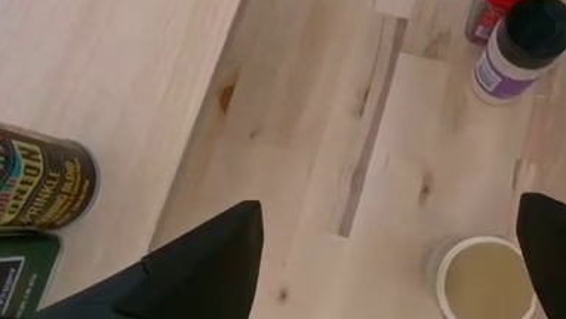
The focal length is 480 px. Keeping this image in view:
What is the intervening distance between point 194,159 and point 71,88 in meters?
0.149

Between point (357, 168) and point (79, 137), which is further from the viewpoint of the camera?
point (357, 168)

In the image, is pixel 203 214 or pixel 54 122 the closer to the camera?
pixel 54 122

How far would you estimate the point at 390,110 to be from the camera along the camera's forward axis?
0.402 metres

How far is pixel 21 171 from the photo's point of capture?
22.4 cm

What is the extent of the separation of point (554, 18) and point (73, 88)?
0.965 ft

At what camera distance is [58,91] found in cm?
29.3

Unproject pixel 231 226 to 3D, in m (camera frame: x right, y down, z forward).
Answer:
(-0.009, 0.012, 0.092)

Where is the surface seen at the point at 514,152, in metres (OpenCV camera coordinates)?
(0.193, -0.006, 0.378)

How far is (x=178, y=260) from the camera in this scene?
7.8 cm

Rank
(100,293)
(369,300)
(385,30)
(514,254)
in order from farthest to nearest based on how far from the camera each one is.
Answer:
(385,30), (369,300), (514,254), (100,293)

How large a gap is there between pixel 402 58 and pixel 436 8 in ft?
0.185

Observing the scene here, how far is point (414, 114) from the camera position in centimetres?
39.8

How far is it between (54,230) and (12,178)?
0.066 metres

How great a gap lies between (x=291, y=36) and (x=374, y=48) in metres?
0.075

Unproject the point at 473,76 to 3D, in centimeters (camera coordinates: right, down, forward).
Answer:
(15.7, -6.8, 37.6)

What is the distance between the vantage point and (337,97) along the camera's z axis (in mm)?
413

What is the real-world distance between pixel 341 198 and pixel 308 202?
27mm

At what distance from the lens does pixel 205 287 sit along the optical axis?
81 millimetres

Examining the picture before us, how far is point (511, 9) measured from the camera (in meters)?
0.287

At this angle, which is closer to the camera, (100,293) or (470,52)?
(100,293)

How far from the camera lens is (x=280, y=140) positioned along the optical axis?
16.37 inches

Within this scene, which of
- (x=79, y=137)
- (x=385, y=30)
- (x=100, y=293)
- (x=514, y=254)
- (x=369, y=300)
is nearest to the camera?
(x=100, y=293)
